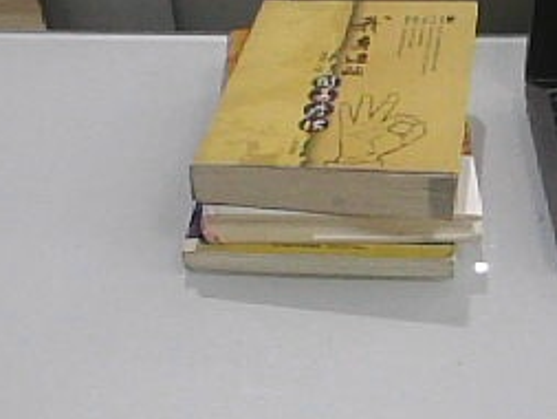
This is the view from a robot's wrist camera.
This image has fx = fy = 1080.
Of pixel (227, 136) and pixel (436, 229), pixel (227, 136) is higher.
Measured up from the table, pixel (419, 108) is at 0.067 m.
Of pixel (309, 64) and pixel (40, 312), pixel (309, 64) is higher.
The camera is 0.373 m above the table.
